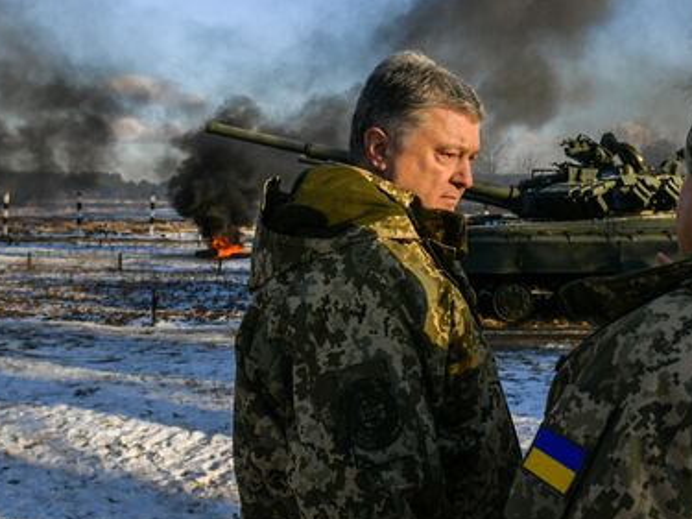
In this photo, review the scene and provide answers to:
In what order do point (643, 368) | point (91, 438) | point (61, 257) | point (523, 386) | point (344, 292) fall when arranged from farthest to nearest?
point (61, 257) → point (523, 386) → point (91, 438) → point (344, 292) → point (643, 368)

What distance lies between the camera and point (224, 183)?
1159 inches

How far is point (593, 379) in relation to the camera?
108 cm

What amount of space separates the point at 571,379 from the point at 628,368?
0.13 meters

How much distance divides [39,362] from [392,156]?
307 inches

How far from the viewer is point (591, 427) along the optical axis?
1.06 metres

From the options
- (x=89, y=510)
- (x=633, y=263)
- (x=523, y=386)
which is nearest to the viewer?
(x=89, y=510)

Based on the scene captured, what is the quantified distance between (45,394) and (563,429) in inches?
272

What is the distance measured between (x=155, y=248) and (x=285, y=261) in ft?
94.0

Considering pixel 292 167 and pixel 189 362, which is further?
pixel 292 167

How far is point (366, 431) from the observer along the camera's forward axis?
1479 mm

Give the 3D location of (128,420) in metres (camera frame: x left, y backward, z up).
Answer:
(1.69, -6.57, -1.24)

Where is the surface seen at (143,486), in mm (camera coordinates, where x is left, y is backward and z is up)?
(1256, -5257, -1403)

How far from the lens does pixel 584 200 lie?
13.1 meters

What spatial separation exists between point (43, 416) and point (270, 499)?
542cm

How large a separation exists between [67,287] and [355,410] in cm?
1684

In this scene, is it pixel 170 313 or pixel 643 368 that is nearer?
pixel 643 368

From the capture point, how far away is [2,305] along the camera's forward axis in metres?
14.2

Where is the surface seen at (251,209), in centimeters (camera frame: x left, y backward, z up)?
(343, -3083, 182)

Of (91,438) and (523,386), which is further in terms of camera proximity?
(523,386)

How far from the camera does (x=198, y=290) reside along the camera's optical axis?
17.2m

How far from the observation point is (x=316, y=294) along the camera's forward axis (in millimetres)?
1549

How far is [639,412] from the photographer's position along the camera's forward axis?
1041mm
